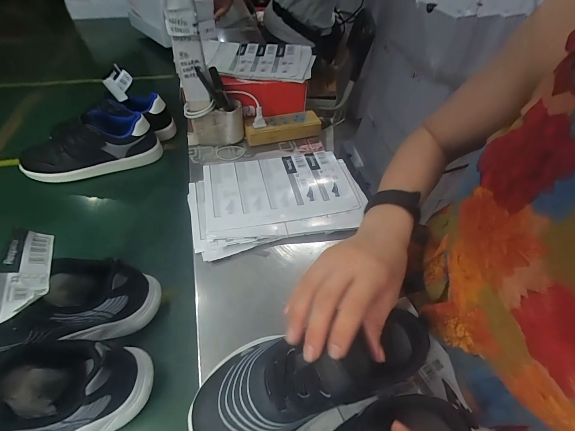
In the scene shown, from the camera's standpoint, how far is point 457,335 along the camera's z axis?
26.3 centimetres

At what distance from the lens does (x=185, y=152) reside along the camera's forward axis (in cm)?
56.1

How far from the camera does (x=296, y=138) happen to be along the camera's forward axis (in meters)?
0.585

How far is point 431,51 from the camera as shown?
68.7cm

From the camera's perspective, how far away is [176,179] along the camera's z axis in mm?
528

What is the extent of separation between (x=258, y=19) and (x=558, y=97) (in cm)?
168.9

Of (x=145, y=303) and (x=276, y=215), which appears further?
(x=276, y=215)

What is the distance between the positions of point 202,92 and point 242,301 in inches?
14.08

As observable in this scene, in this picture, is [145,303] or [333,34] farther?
[333,34]

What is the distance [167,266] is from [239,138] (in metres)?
0.282

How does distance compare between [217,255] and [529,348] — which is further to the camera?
[217,255]

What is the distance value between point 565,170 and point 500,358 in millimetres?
148

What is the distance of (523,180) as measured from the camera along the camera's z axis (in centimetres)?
20.1

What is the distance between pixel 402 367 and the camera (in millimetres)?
248

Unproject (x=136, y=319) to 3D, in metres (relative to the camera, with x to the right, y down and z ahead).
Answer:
(-0.180, 0.123, 0.338)

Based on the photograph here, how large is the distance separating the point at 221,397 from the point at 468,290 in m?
0.237

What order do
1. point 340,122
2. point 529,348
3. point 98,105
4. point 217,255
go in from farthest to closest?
point 340,122 > point 98,105 > point 217,255 > point 529,348

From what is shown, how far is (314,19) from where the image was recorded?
0.928m

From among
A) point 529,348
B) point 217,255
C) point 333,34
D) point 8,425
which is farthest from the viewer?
point 333,34

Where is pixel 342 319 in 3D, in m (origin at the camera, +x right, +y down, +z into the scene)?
(0.041, 0.078, 0.213)

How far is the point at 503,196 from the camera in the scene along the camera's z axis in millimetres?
213

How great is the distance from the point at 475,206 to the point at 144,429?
14.95 inches

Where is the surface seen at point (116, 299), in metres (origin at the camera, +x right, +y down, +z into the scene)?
(-0.187, 0.092, 0.311)
